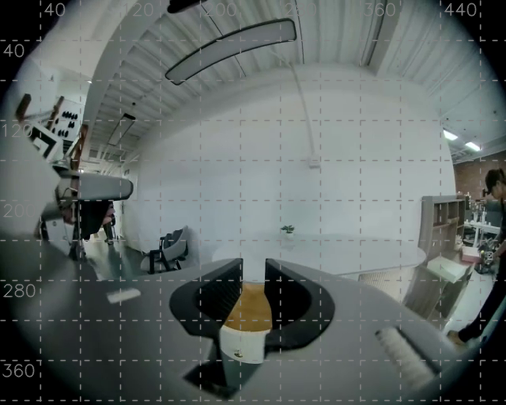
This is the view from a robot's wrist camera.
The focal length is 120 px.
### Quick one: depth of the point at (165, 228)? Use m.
1.41

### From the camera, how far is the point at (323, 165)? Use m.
0.83

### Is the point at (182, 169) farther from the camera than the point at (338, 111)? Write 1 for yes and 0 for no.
1

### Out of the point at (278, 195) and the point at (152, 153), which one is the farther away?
point at (152, 153)

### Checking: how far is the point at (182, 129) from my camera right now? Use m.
1.34

